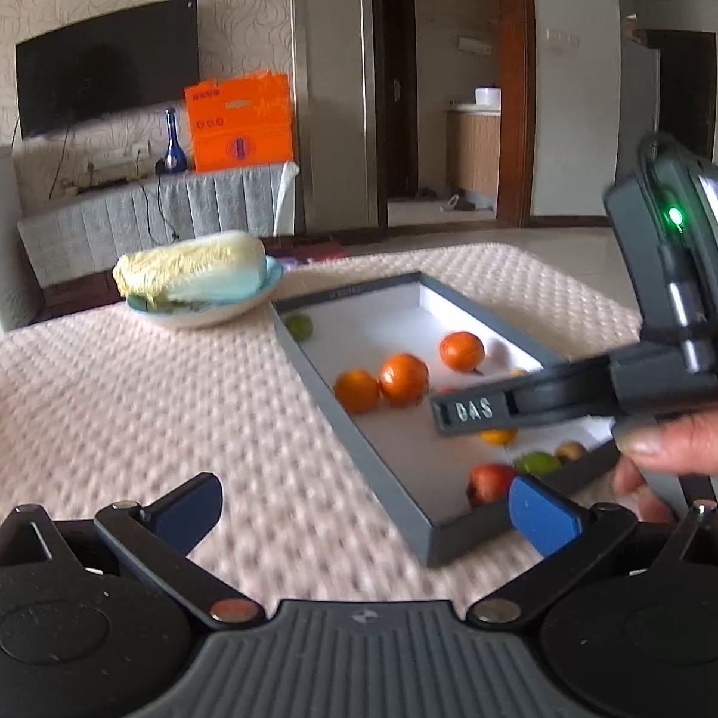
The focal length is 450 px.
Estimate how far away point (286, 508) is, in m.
0.267
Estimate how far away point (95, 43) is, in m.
1.314
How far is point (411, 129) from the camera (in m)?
3.226
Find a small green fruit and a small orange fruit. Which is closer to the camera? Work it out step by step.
Small green fruit: pixel (538, 461), depth: about 25.1 cm
Small orange fruit: pixel (356, 389), depth: about 33.0 cm
Compare the depths: 25.1 < 33.0
Closer: small green fruit
